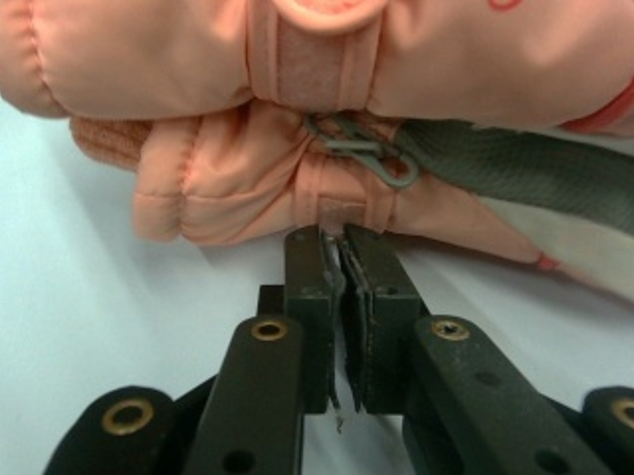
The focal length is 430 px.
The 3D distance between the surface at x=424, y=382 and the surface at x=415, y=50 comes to 2 inches.
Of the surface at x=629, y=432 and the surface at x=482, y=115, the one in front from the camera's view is the surface at x=629, y=432.
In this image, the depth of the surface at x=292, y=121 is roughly 4 inches.
